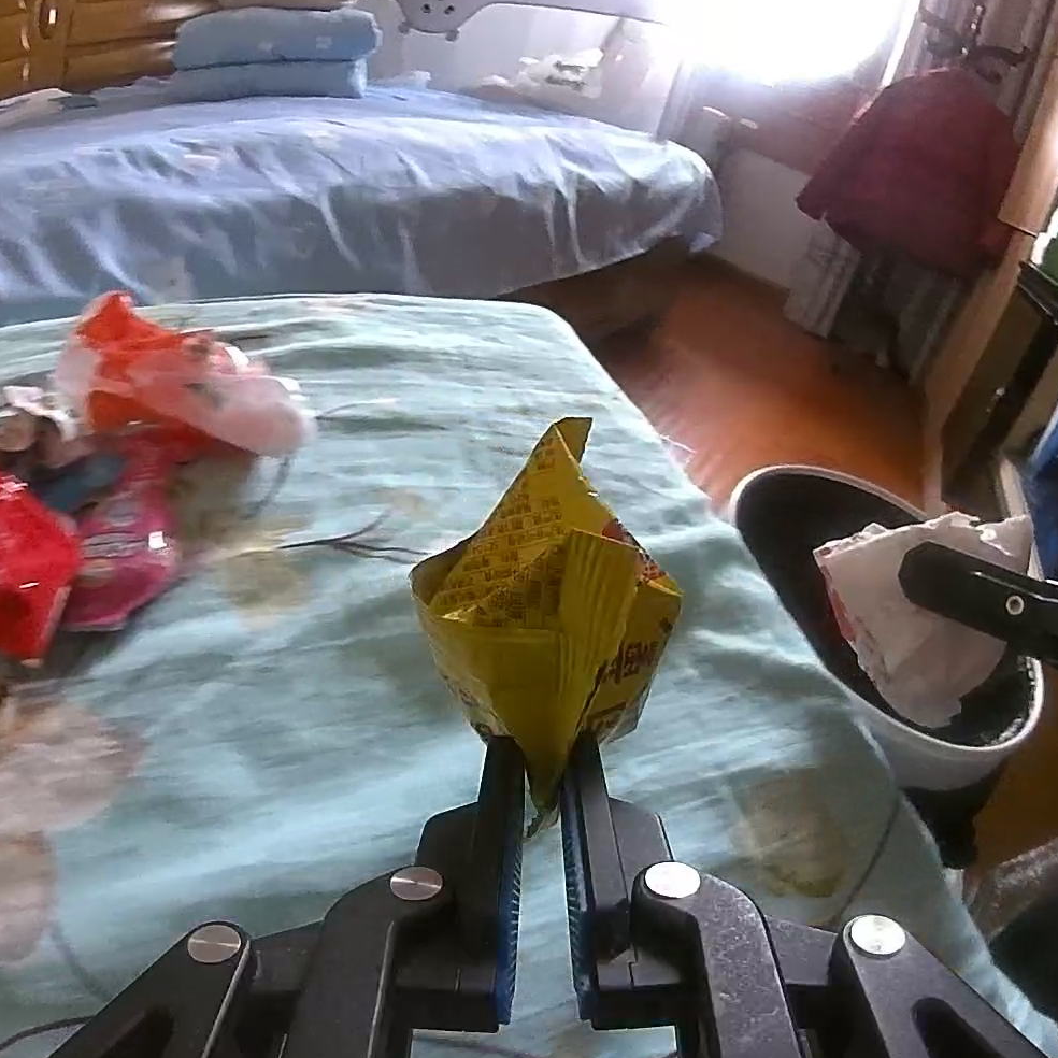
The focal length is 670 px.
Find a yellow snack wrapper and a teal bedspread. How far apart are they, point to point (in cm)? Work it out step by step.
Yellow snack wrapper: pixel (545, 617), depth ≈ 10.5 cm
Teal bedspread: pixel (182, 748), depth ≈ 15.1 cm
Offset across the image ≈ 10.1 cm
Depth offset = 15.1 - 10.5 = 4.6 cm
Straight-line distance = √(offset across the image² + depth offset²) = √(10.1² + 4.6²) = 11.1 cm
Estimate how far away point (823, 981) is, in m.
0.060
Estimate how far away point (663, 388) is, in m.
1.455
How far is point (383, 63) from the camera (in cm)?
165.4
